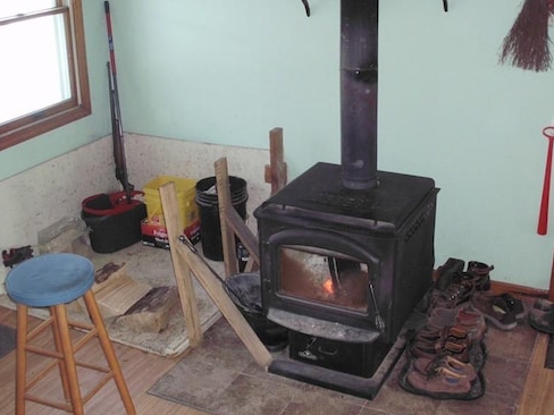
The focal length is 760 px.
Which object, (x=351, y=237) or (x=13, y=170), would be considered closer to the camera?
(x=351, y=237)

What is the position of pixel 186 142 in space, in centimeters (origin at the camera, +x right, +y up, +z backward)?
(-55, 39, -456)

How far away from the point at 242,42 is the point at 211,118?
51cm

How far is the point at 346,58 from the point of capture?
3.09 m

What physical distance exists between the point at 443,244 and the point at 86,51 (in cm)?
233

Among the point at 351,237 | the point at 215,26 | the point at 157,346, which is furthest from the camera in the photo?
the point at 215,26

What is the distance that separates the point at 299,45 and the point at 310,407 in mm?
1904

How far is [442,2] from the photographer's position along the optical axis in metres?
3.62

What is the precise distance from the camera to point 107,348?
2903 mm

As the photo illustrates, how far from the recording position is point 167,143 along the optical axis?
4.61m

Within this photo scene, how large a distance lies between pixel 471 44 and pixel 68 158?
233 cm

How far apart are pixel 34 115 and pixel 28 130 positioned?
13 cm

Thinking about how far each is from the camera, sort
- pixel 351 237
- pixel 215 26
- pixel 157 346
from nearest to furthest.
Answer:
pixel 351 237 < pixel 157 346 < pixel 215 26

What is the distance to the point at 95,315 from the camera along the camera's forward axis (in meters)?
2.83

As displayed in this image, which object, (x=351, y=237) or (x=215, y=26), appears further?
(x=215, y=26)

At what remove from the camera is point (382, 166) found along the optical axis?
4.04m

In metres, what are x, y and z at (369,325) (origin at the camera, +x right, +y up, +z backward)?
(0.38, -0.49, -3.14)

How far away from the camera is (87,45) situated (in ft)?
14.5

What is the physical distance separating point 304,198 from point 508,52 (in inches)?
49.3

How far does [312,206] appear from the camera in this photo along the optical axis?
312 centimetres

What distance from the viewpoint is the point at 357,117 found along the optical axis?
10.4ft

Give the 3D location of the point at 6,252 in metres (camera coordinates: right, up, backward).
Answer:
(-1.43, -0.24, -3.99)

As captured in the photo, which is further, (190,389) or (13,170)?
(13,170)
